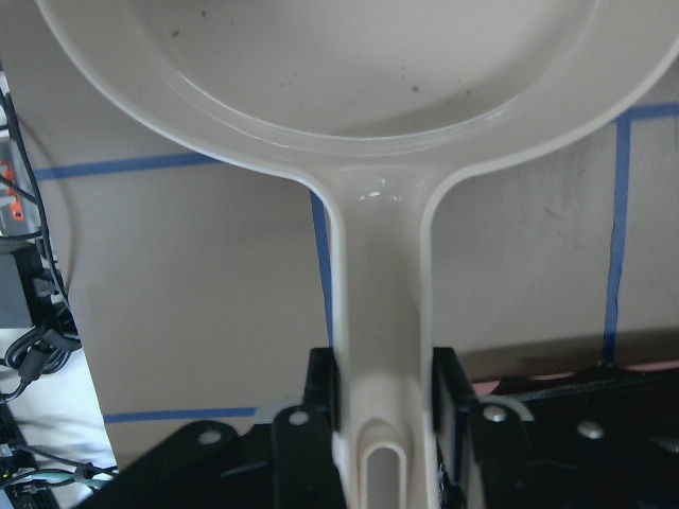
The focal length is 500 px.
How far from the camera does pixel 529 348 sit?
43.2 centimetres

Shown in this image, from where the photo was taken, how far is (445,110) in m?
0.20

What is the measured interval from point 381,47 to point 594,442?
0.16 metres

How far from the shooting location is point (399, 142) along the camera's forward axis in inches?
7.61

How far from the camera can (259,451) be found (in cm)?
10.4

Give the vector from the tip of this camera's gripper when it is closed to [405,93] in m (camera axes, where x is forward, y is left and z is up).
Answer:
(0.040, -0.012, 0.103)

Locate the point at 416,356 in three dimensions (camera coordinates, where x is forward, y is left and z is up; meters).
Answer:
(0.149, -0.020, -0.031)

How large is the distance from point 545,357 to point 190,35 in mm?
380

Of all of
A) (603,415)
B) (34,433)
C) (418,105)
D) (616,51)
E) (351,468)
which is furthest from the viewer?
(34,433)

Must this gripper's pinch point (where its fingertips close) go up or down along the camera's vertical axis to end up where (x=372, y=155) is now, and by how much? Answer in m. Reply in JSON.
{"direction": "up", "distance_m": 0.074}

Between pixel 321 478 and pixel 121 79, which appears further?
pixel 121 79

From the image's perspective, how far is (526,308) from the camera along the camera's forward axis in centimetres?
42.1

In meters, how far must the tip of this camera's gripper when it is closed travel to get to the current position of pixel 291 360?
0.30

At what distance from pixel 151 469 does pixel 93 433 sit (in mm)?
592

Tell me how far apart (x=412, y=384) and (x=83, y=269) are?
38.8cm

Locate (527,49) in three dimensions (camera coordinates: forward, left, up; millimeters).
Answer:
(197, -71, 81)

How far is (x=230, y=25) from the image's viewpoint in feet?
0.63

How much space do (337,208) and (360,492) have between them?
8.5 centimetres

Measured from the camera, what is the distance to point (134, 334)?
0.46 m

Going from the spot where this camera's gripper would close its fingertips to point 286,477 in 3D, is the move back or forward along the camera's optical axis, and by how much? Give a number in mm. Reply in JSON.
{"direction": "back", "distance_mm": 77}

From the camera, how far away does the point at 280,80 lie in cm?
19.6

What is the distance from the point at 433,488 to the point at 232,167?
31.7 centimetres

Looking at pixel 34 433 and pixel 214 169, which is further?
pixel 34 433

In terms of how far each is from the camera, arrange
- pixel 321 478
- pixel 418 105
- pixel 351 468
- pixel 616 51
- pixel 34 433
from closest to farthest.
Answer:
pixel 321 478 < pixel 351 468 < pixel 616 51 < pixel 418 105 < pixel 34 433

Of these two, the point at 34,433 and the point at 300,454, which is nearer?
the point at 300,454

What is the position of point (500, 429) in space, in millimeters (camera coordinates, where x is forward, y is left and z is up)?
(104, -32, -37)

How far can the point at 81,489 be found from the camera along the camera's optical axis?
1.945 ft
